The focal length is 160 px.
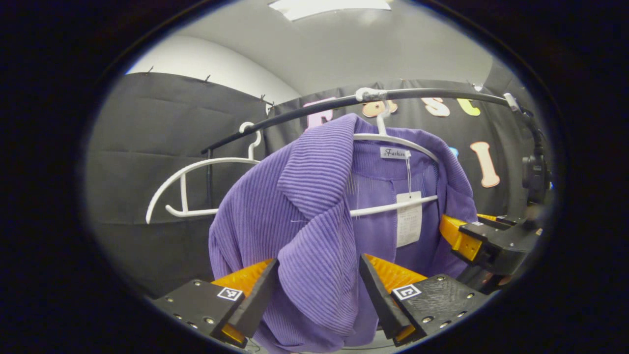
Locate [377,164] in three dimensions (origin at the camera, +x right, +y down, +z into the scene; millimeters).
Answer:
(83, -21, 194)

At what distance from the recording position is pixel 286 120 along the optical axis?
0.283 meters

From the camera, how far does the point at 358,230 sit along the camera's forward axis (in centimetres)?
17.0

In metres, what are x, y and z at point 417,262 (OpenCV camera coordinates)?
(0.196, 0.178, 0.208)

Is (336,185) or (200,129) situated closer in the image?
(336,185)

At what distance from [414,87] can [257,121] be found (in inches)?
51.26

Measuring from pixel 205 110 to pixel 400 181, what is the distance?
4.013ft

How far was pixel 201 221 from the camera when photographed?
0.701 meters

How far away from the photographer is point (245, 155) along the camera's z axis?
1059 millimetres

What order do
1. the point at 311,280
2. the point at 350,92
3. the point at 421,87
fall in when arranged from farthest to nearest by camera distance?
1. the point at 350,92
2. the point at 421,87
3. the point at 311,280

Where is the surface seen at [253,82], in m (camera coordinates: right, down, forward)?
(-0.816, -1.480, 1.636)

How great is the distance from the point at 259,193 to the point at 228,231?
0.053 metres

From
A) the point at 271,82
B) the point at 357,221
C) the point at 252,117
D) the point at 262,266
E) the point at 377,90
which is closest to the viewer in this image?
the point at 262,266

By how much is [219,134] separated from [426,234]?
3.914 feet

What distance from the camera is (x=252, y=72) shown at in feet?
5.315

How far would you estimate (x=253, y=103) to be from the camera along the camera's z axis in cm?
121.5

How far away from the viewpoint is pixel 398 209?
199 mm

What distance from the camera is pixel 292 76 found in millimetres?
2243

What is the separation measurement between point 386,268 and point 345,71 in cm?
302.2

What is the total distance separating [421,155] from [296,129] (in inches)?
41.44

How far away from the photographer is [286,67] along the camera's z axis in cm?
197.7

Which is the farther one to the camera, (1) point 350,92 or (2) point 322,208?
(1) point 350,92

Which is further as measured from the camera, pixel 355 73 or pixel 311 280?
pixel 355 73
